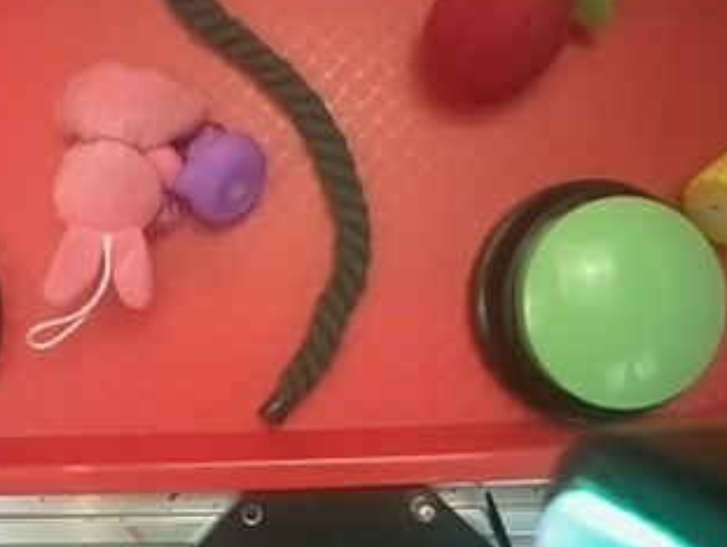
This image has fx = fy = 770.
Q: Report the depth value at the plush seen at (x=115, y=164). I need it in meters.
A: 0.242
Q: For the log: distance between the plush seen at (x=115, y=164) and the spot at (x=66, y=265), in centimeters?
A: 3.6
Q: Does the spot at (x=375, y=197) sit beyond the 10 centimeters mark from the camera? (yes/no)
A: Yes
